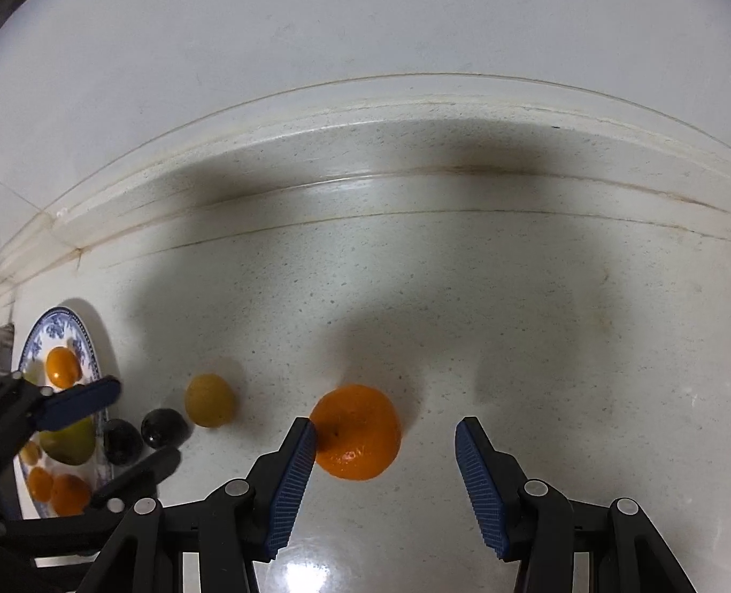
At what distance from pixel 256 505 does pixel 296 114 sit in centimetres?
17.1

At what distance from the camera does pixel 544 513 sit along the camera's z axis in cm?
5.7

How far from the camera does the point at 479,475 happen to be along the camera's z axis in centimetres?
8.2

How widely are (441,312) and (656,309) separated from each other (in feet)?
0.444

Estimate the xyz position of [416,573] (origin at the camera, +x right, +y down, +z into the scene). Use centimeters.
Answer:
(2.3, 13.5, 11.8)

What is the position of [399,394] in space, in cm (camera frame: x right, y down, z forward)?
(1.6, 4.6, 14.9)

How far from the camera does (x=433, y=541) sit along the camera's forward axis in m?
0.123

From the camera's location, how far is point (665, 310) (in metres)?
0.137

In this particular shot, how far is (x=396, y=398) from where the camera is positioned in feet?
0.487

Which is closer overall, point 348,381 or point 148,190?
point 348,381

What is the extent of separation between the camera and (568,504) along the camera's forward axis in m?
0.058

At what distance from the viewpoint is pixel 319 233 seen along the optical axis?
0.599 ft

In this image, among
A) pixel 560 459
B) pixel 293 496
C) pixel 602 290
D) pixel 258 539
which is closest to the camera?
pixel 258 539

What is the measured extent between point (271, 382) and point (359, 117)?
14.2 cm

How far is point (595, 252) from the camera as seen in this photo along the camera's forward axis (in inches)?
6.10

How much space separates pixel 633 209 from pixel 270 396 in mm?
251

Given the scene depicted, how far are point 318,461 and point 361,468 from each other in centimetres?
1.9

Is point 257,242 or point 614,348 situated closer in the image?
point 614,348

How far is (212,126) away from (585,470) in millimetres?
271

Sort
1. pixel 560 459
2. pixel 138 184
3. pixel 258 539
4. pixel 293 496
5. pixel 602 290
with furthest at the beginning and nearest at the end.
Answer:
1. pixel 138 184
2. pixel 602 290
3. pixel 560 459
4. pixel 293 496
5. pixel 258 539

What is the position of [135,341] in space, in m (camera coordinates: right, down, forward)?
(-0.158, 0.025, 0.184)

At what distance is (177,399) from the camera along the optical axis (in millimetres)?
166

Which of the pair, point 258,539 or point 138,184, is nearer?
point 258,539
